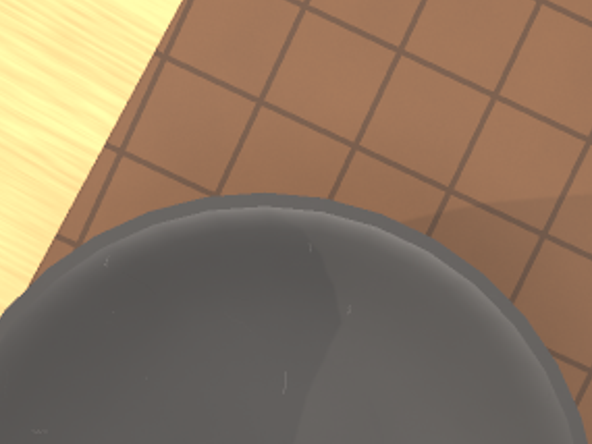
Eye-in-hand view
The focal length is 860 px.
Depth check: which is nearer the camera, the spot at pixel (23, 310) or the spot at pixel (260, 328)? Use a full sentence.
Of the spot at pixel (23, 310) and the spot at pixel (260, 328), the camera is closer to the spot at pixel (23, 310).
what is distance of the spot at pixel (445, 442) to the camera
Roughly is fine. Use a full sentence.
From the look of it, the spot at pixel (445, 442) is 9 inches from the camera.
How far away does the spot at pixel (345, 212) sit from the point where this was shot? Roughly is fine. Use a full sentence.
The distance between the lens and the spot at pixel (345, 212) is 7 inches.
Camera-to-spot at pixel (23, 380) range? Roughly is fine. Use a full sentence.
The camera sees the spot at pixel (23, 380) at a depth of 8 inches.
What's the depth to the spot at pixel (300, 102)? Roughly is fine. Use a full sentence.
The distance from the camera to the spot at pixel (300, 102) is 9 inches.
